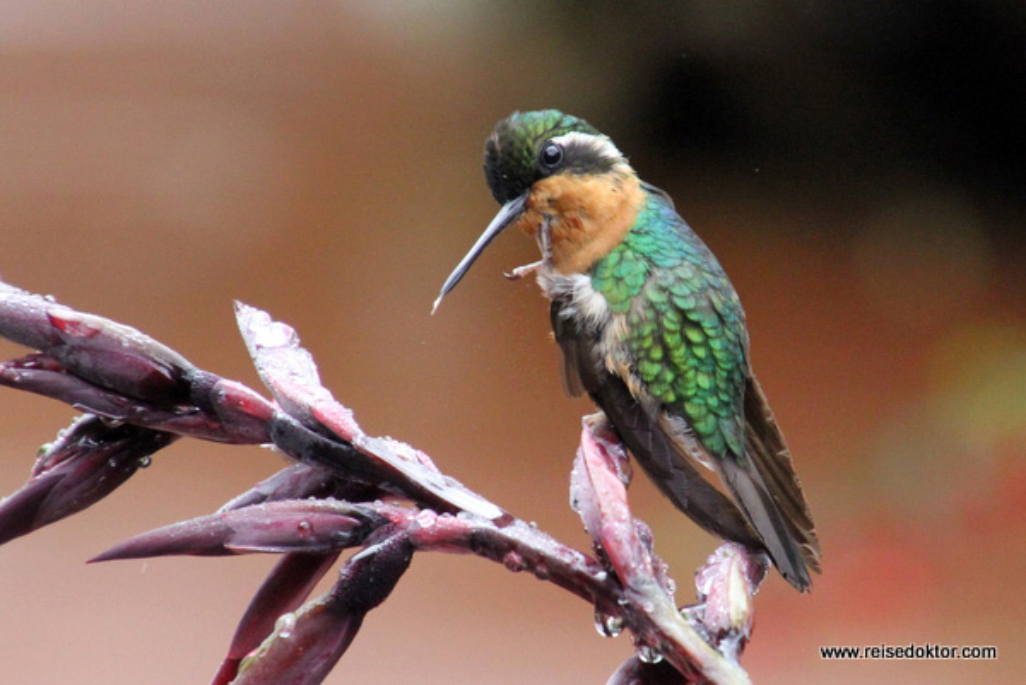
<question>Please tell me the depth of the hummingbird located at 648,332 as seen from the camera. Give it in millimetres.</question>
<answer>Roughly 218 millimetres.</answer>
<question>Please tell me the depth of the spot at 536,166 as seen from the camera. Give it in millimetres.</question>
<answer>Roughly 219 millimetres.</answer>
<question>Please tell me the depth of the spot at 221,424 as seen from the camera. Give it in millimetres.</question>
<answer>Roughly 161 millimetres.</answer>
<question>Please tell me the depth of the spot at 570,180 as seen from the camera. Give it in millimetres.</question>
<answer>Roughly 224 millimetres.</answer>
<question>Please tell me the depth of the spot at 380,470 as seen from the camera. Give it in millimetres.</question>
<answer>Roughly 157 millimetres.</answer>
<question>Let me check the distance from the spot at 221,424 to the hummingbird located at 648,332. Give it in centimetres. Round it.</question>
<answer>Close to 8 centimetres.</answer>
